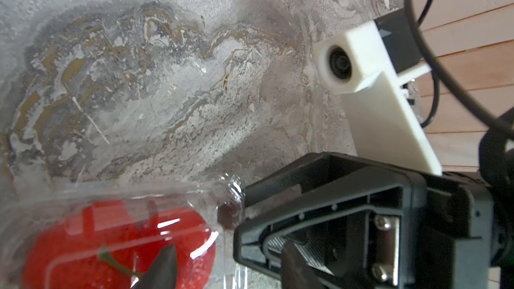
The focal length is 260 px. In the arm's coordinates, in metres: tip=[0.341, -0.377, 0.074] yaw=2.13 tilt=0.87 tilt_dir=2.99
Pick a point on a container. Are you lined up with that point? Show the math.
Container: at (28, 243)
Spot straight below the gripper: (164, 222)
Gap right in the picture ≈ -0.058 m
Gap up in the picture ≈ 0.001 m
Picture right, in the arm's axes = (cos(yaw), sin(yaw)) = (cos(2.13), sin(2.13)) = (-0.531, 0.848)
Picture up, in the arm's axes = (-sin(yaw), cos(yaw)) = (-0.848, -0.531)
Move = gap right × picture right + gap up × picture up = -0.058 × (-0.531, 0.848) + 0.001 × (-0.848, -0.531) = (0.030, -0.050) m
Target = tip + move = (0.341, -0.377) + (0.030, -0.050) = (0.371, -0.427) m
Distance to move = √(0.030² + (-0.050)²) = 0.058 m
Lined up (within 0.02 m)? 0.058 ≥ 0.02, so no
